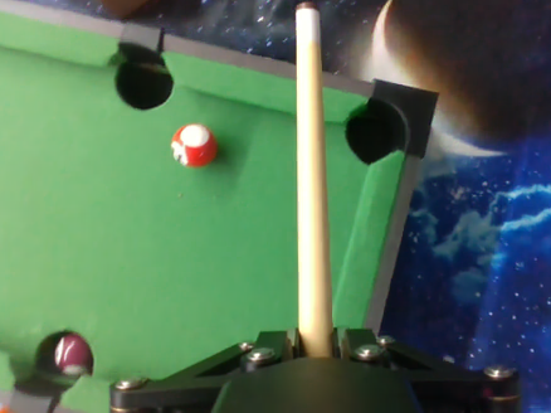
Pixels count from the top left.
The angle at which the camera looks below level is 83 degrees.
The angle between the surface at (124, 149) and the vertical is 90 degrees.
